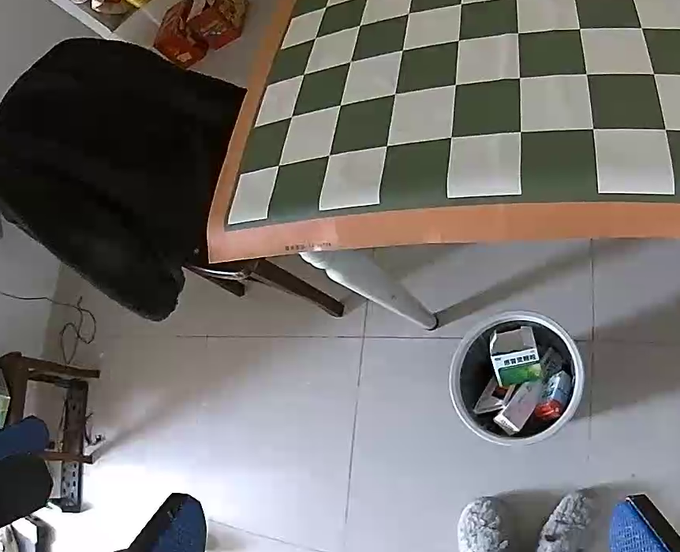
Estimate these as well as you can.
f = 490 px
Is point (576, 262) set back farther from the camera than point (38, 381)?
No.
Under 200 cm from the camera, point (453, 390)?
Yes.
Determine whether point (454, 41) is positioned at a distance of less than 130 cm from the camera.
Yes.
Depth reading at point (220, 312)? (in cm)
Close to 158.8 cm.
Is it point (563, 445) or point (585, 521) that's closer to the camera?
Point (585, 521) is nearer the lens.
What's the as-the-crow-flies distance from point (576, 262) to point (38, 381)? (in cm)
About 223.3 cm.
